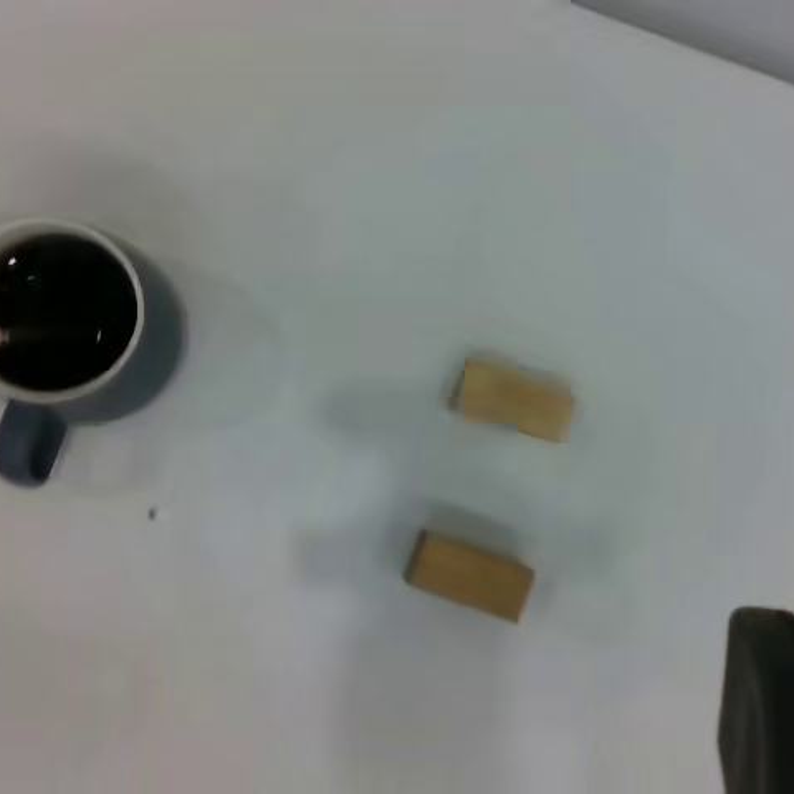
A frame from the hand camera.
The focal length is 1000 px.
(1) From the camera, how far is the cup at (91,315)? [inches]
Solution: 18.9 inches
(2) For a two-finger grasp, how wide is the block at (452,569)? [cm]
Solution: 2.8 centimetres
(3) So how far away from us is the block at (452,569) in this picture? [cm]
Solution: 50.9 centimetres
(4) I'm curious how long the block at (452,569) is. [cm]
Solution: 6.2 centimetres
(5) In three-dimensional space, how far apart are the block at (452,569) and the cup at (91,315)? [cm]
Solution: 21.4 centimetres
